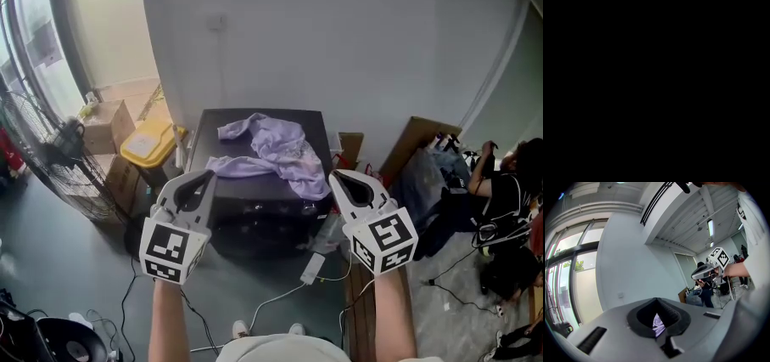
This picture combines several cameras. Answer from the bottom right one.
Prompt: Next: the surface at <653, 276> or the surface at <667, 280>, which is closer to the camera?
Response: the surface at <653, 276>

Prompt: I'm trying to figure out if the surface at <662, 286> or the surface at <609, 261> is closer to the camera. Which?
Response: the surface at <609, 261>

Prompt: How far is the surface at <625, 227> from where the picture was taken? (in m)
Response: roughly 1.158 m

Prompt: Estimate the camera's range to the surface at <645, 277>. (in m)
Response: roughly 1.058 m

Prompt: Work out how far the surface at <642, 268> is from the camera's viewpoint. (in m)
Response: roughly 1.086 m

